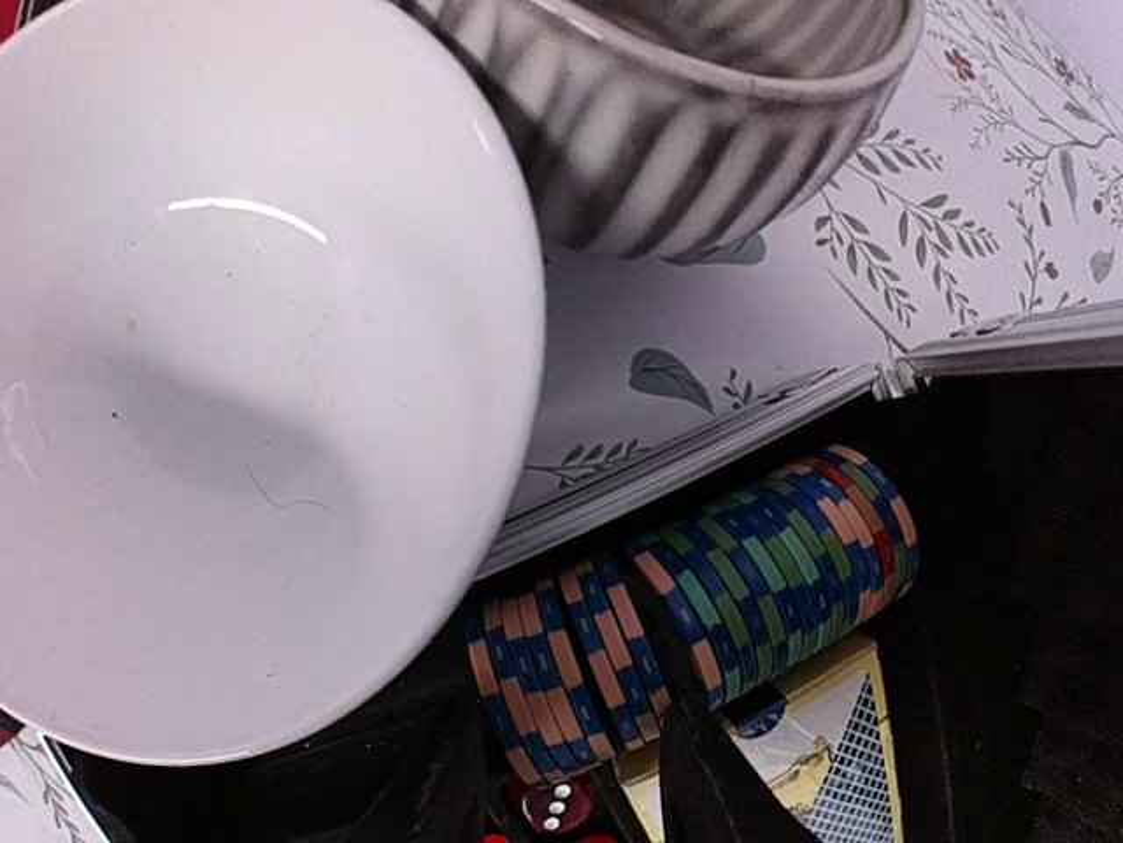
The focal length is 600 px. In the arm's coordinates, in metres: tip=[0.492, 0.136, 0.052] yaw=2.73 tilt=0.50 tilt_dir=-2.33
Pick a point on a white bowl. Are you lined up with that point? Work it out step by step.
White bowl: at (274, 308)
Spot straight below the gripper: (571, 723)
Offset right in the image ≈ -0.055 m
Offset up in the image ≈ 0.076 m
Image right, in the arm's axes = (cos(yaw), sin(yaw)) = (cos(2.73), sin(2.73)) = (-0.916, 0.400)
Image up, in the arm's axes = (-sin(yaw), cos(yaw)) = (-0.400, -0.916)
Move = offset right · image right + offset up · image up = -0.055 · (-0.916, 0.400) + 0.076 · (-0.400, -0.916) = (0.020, -0.092) m
Goal = tip + move = (0.492, 0.136) + (0.020, -0.092) = (0.512, 0.044) m
Length of the move = √(0.020² + (-0.092)²) = 0.094 m
Lined up (within 0.02 m)? 0.094 ≥ 0.02, so no
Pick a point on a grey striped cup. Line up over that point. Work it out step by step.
Grey striped cup: at (672, 123)
Spot straight below the gripper: (571, 723)
Offset right in the image ≈ 0.010 m
Offset up in the image ≈ 0.089 m
Image right, in the arm's axes = (cos(yaw), sin(yaw)) = (cos(2.73), sin(2.73)) = (-0.916, 0.400)
Image up, in the arm's axes = (-sin(yaw), cos(yaw)) = (-0.400, -0.916)
Move = offset right · image right + offset up · image up = 0.010 · (-0.916, 0.400) + 0.089 · (-0.400, -0.916) = (-0.045, -0.078) m
Goal = tip + move = (0.492, 0.136) + (-0.045, -0.078) = (0.447, 0.058) m
Length of the move = √((-0.045)² + (-0.078)²) = 0.090 m
Already lined up (within 0.02 m)? 0.090 ≥ 0.02, so no
